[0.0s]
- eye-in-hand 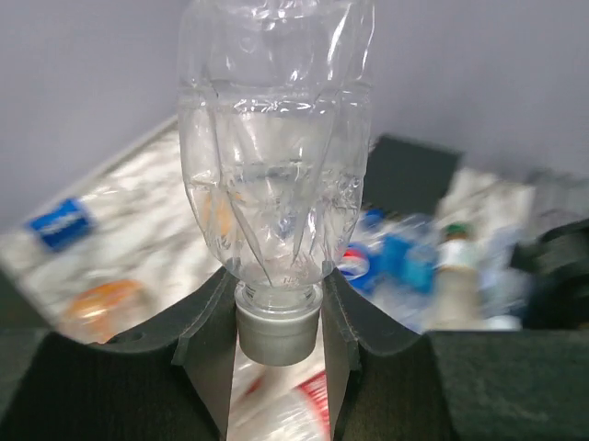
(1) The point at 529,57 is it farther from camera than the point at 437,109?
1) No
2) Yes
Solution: 1) No
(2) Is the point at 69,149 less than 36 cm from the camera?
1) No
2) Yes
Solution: 1) No
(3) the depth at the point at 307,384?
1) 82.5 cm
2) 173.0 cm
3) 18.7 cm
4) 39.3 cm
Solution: 4) 39.3 cm
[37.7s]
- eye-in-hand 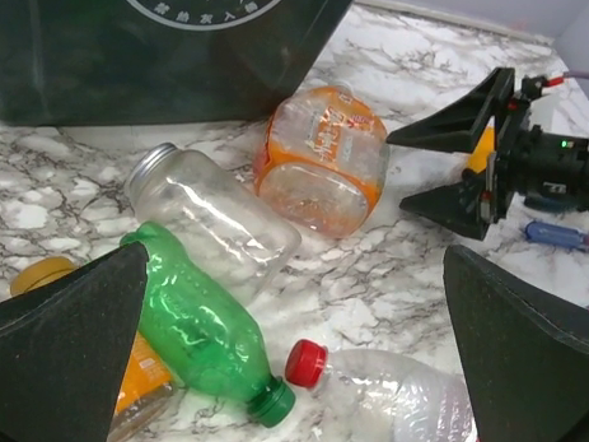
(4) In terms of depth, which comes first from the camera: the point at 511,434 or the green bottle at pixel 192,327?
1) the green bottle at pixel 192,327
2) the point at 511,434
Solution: 2) the point at 511,434
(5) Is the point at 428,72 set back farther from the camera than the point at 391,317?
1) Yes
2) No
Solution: 1) Yes
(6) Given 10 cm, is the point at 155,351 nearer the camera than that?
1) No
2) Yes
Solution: 1) No
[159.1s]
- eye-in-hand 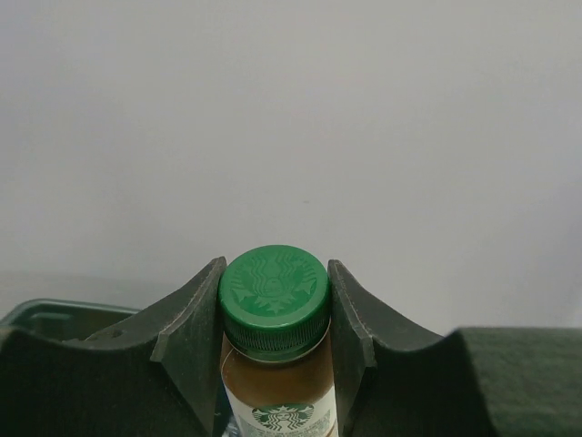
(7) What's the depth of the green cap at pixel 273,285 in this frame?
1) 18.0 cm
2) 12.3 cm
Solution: 2) 12.3 cm
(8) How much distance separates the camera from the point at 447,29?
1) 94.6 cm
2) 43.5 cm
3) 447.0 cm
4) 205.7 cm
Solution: 2) 43.5 cm
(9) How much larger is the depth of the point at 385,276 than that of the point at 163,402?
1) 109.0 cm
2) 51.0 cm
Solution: 2) 51.0 cm
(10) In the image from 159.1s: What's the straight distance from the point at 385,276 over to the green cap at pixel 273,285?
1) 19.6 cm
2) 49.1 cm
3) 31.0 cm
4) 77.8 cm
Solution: 2) 49.1 cm
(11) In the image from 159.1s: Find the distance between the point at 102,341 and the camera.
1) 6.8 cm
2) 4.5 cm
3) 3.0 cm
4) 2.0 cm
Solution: 1) 6.8 cm
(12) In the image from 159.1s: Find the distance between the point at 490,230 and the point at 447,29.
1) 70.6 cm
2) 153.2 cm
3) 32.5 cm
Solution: 3) 32.5 cm
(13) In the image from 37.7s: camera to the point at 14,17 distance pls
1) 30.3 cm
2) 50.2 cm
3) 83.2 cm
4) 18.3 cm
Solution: 1) 30.3 cm
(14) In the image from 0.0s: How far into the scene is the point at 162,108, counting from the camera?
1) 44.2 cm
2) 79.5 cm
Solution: 2) 79.5 cm
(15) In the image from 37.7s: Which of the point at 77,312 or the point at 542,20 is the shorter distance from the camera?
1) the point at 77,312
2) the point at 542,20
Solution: 1) the point at 77,312
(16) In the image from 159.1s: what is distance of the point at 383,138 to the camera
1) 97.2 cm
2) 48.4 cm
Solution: 2) 48.4 cm
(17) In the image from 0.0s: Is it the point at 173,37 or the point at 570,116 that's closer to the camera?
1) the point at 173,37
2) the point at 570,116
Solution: 2) the point at 570,116
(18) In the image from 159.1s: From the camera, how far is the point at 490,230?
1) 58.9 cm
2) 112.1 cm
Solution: 1) 58.9 cm
